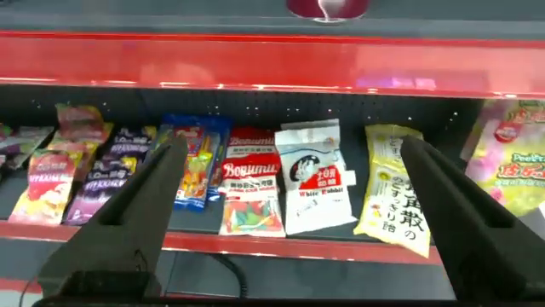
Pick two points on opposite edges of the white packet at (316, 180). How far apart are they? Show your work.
Physical size ≈ 21.0 cm
Edge pixels: (311, 129), (322, 228)
Size in pixels = √((322 − 311)² + (228 − 129)²) = 100 px
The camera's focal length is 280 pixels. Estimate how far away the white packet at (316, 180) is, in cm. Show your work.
Depth = focal length × physical size ÷ size in pixels = 280 × 21.0 ÷ 100 = 58.8 cm
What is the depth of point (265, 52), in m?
0.205
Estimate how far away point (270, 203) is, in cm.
55.8
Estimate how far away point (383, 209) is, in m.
0.549
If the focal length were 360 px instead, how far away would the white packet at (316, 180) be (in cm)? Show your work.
Depth = focal length × physical size ÷ size in pixels = 360 × 21.0 ÷ 100 = 75.6 cm
